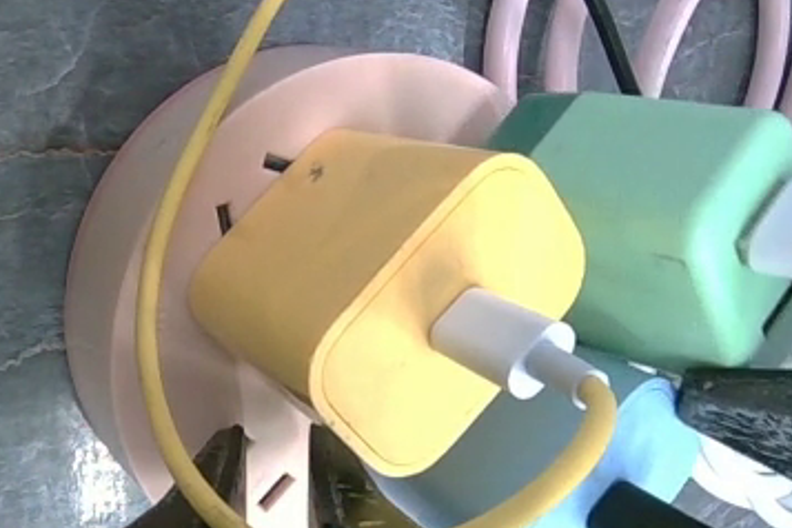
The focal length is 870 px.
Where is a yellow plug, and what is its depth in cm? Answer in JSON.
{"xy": [327, 285], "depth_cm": 11.0}
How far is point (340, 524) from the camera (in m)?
0.103
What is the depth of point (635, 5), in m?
0.203
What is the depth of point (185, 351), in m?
0.141
